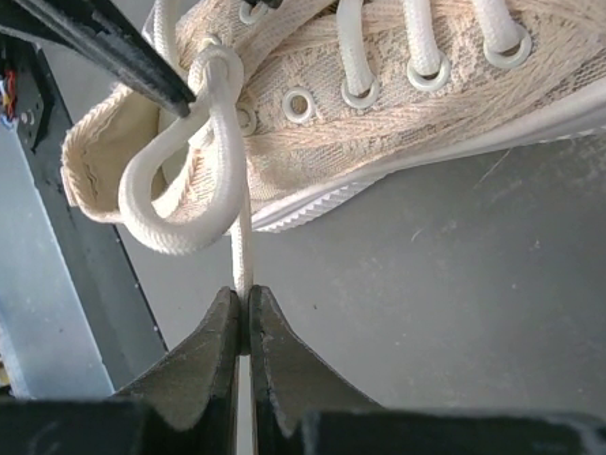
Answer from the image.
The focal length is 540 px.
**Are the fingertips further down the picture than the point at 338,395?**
no

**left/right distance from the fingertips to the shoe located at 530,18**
54 millimeters right

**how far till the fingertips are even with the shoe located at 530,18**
12 millimeters

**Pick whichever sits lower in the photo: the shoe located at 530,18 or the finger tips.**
the finger tips

